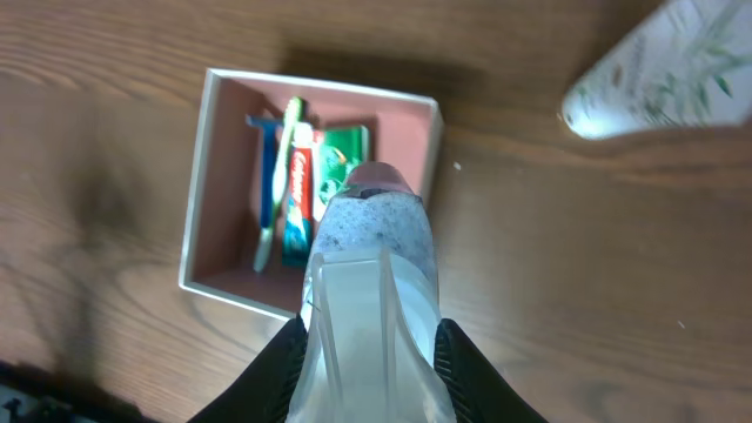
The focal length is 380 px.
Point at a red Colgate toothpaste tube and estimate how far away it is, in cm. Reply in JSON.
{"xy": [299, 229], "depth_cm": 38.8}
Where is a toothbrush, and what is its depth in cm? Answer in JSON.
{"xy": [294, 112], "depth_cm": 37.6}
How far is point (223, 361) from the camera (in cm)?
43.8
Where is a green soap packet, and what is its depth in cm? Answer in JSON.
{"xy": [343, 147], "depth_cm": 35.5}
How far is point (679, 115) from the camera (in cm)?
17.1
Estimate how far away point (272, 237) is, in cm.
40.2
